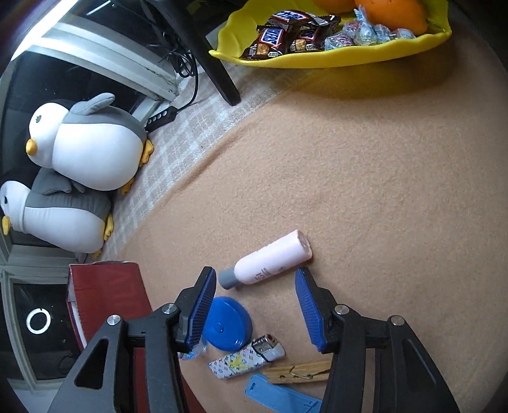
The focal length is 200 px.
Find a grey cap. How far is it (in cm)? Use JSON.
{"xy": [229, 279], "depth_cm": 13.9}
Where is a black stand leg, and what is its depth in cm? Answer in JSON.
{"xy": [216, 64], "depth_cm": 13.6}
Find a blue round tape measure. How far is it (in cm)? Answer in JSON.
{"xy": [227, 324], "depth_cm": 13.9}
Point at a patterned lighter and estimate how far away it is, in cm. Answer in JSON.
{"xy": [248, 357], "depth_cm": 13.0}
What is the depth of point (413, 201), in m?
0.095
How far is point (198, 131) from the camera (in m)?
0.195
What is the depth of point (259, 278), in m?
0.128
